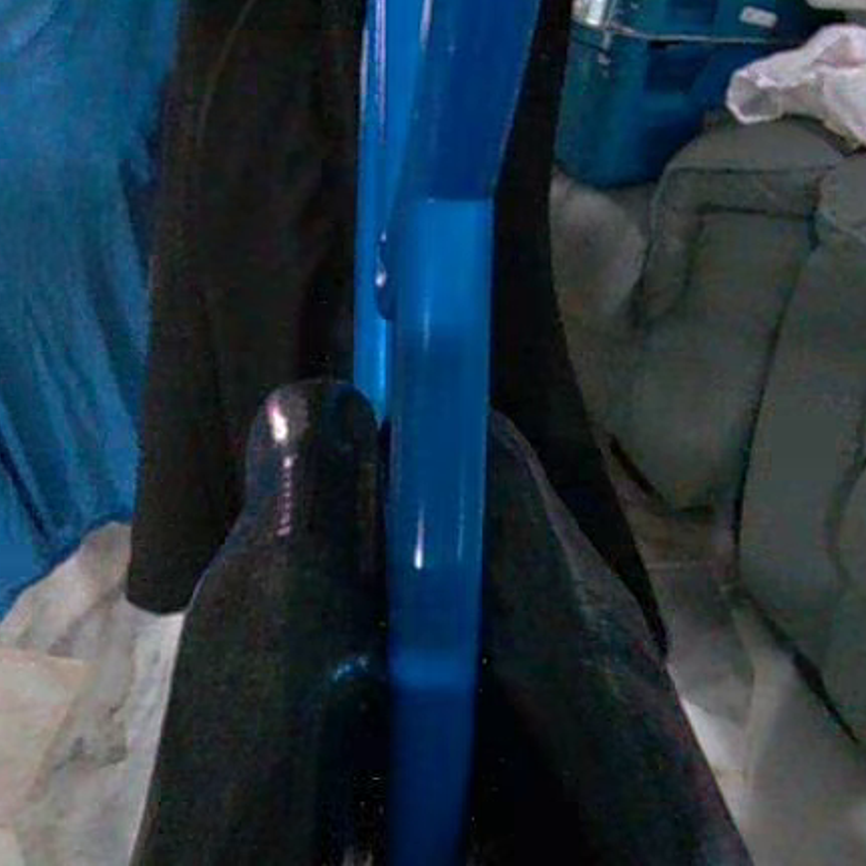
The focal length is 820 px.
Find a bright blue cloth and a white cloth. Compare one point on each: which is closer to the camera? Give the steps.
Bright blue cloth: at (15, 167), depth ≈ 63.4 cm
White cloth: at (854, 81), depth ≈ 77.5 cm
Depths: 63.4 < 77.5
Closer to the camera: bright blue cloth
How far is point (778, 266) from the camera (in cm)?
86.0
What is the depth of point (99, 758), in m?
0.872
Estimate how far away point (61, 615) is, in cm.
103.1
